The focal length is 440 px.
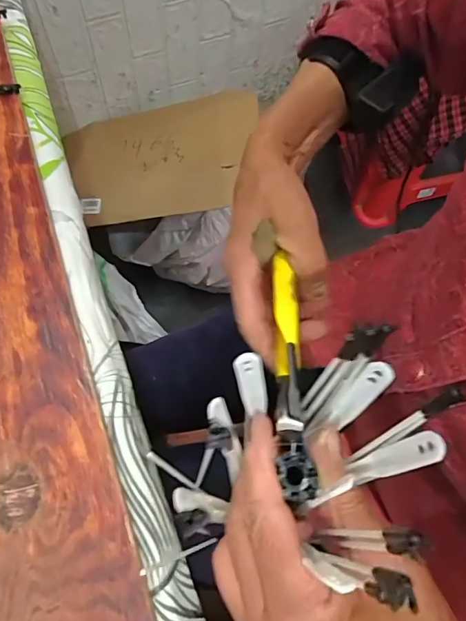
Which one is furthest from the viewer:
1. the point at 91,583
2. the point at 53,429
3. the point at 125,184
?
the point at 125,184

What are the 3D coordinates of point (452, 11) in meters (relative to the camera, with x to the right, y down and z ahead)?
(0.150, -0.206, 0.290)

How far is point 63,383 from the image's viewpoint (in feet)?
0.930

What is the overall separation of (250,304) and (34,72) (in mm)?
364

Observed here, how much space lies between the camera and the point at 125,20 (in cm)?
84.4

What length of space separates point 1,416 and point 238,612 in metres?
0.175

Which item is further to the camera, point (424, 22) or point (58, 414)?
point (424, 22)

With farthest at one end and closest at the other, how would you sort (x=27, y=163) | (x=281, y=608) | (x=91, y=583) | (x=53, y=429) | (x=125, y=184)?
(x=125, y=184) → (x=27, y=163) → (x=53, y=429) → (x=91, y=583) → (x=281, y=608)

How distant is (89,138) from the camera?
3.106 ft

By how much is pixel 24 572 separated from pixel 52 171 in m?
0.298

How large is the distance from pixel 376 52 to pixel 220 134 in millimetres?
550

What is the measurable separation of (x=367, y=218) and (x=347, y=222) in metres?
0.062

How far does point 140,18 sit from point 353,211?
75.8 cm

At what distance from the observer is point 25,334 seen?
0.293 metres

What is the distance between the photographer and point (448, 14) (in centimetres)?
29.5

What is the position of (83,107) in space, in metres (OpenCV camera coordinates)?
(-0.363, -0.497, 0.988)

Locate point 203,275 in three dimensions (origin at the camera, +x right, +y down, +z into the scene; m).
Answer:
(-0.073, -0.088, 1.012)

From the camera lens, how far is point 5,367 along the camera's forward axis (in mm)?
285

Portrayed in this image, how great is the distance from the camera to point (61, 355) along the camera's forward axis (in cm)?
29.1

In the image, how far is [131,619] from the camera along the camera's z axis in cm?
24.3

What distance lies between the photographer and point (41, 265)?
0.313 metres

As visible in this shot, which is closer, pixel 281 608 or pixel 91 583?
pixel 281 608
